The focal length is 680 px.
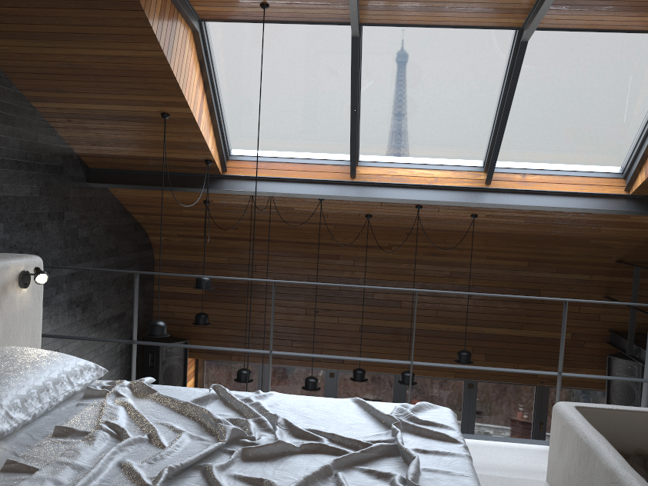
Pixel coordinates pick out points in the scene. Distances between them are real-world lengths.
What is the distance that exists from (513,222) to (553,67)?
2.11 meters

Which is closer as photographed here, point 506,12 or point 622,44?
point 506,12

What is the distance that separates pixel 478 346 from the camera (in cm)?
893

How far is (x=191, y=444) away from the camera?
2.19 m

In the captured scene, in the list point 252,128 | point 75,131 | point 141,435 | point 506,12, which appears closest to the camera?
point 141,435

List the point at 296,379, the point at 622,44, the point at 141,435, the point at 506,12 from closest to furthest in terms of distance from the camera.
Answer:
the point at 141,435, the point at 506,12, the point at 622,44, the point at 296,379

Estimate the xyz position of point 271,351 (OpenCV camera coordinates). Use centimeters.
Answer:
(-35, 72, 450)

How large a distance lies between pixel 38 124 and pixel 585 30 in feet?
14.9

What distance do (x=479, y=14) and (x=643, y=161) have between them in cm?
225

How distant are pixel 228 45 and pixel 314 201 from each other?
204cm

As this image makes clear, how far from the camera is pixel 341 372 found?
9559mm

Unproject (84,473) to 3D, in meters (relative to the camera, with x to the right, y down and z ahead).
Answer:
(-0.68, 0.66, 1.91)

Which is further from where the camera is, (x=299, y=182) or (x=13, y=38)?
(x=299, y=182)

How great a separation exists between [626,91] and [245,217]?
165 inches

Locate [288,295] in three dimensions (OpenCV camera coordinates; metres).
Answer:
(-0.47, 0.70, 9.08)

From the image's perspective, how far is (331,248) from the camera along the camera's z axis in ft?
28.7

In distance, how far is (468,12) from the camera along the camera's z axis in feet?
17.0

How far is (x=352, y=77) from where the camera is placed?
227 inches

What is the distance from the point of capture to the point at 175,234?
8.79 meters

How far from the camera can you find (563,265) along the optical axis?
8585mm

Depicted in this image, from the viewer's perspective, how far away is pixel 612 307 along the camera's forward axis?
28.8ft

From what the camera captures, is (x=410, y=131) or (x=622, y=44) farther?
(x=410, y=131)

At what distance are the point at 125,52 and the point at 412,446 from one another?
3.72m
